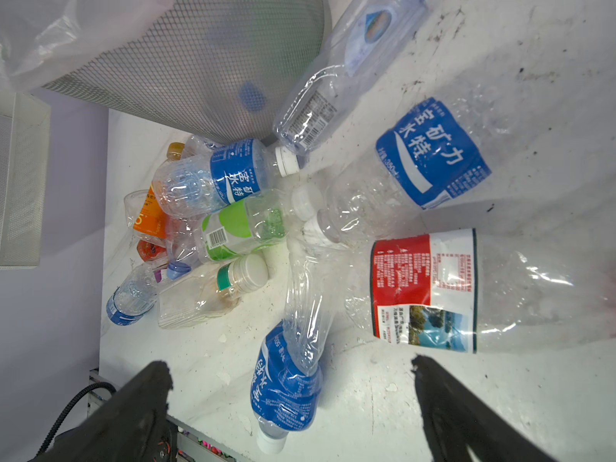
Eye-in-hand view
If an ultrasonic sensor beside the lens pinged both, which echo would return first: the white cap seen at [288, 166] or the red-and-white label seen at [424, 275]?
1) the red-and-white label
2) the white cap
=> 1
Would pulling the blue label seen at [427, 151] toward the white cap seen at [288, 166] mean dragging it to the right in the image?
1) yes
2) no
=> 2
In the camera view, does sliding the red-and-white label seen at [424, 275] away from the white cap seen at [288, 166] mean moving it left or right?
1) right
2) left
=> 1
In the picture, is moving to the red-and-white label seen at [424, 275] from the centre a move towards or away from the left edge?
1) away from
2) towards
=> 1
